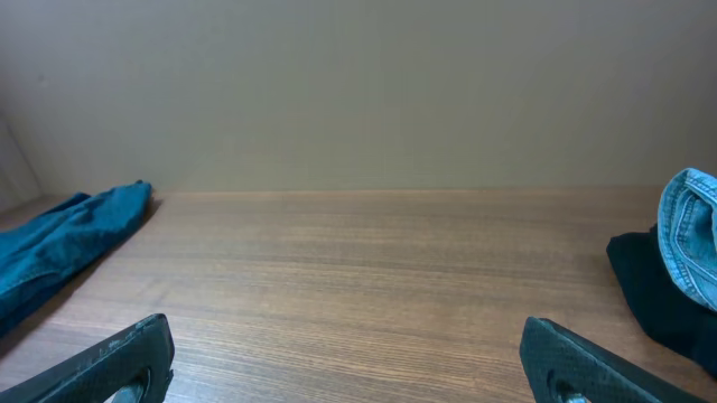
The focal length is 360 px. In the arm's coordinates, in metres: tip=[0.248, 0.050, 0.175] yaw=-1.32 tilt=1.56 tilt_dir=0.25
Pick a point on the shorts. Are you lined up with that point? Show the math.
Shorts: pixel (692, 233)
Where the gripper would land if lowered straight down: below the picture
Error right in the picture ≈ 0.270 m
Error up in the picture ≈ 0.194 m
Picture right, in the arm's axes = (cos(yaw), sin(yaw)) = (cos(-1.32), sin(-1.32)) = (0.248, -0.969)
Picture up, in the arm's axes = (-sin(yaw), cos(yaw)) = (0.969, 0.248)
Move = error right * picture right + error up * picture up = 0.270 * (0.248, -0.969) + 0.194 * (0.969, 0.248) = (0.255, -0.214) m
Goal = tip + move = (0.248, 0.050) + (0.255, -0.214) = (0.503, -0.164) m
Length of the move = sqrt(0.255^2 + (-0.214)^2) = 0.333 m
Lined up (within 0.02 m)? 0.333 >= 0.02, so no
